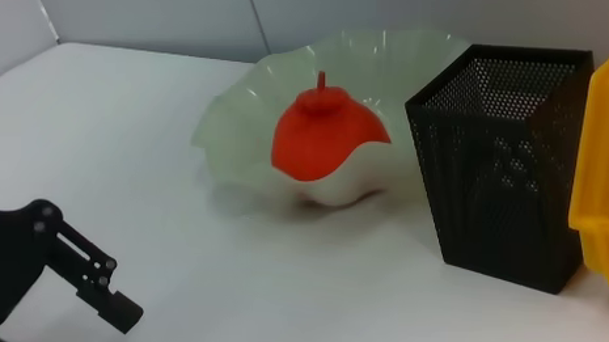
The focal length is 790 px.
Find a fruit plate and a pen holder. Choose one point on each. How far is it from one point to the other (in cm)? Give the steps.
Fruit plate: at (381, 66), depth ≈ 64.6 cm
Pen holder: at (498, 118), depth ≈ 38.6 cm
Gap across the image ≈ 5.5 cm
Depth gap = 64.6 − 38.6 = 26.0 cm
Total distance = √(gap across the image² + depth gap²) = √(5.5² + 26.0²) = 26.6 cm
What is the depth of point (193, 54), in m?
0.921
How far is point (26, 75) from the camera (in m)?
1.018
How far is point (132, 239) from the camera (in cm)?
60.0
